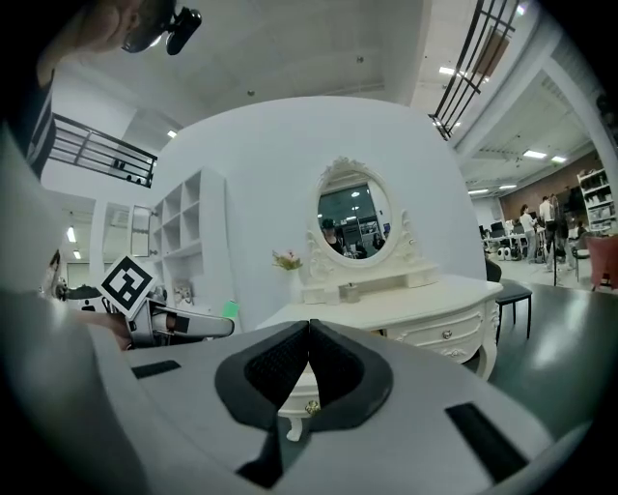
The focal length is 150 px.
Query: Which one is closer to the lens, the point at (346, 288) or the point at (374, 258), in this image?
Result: point at (346, 288)
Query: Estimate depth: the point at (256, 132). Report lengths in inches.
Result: 43.5
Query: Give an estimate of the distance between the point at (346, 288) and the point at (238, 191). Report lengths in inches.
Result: 43.3
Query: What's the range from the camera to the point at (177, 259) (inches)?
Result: 46.6
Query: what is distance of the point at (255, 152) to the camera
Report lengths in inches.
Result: 42.8
